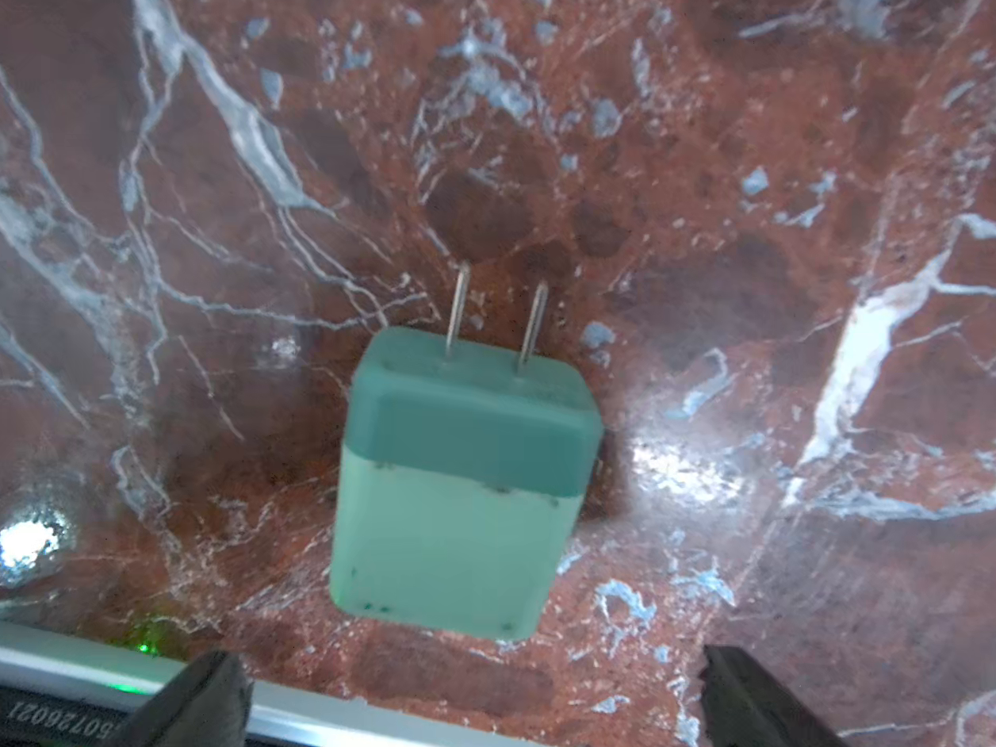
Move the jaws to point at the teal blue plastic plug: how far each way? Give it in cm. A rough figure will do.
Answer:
Right by 0 cm, then up by 4 cm.
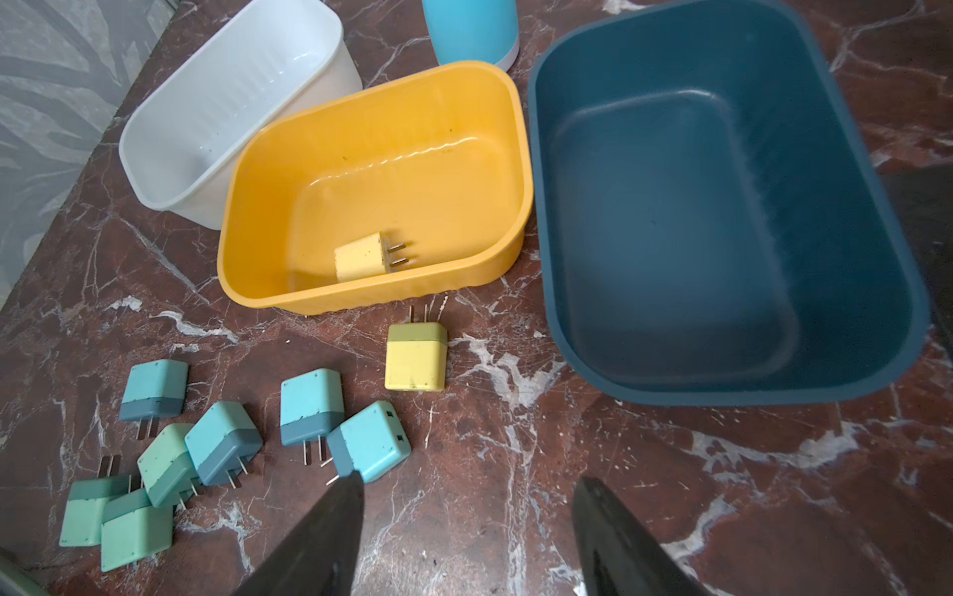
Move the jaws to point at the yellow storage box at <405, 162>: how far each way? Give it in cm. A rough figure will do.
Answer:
Left by 6 cm, then up by 5 cm.
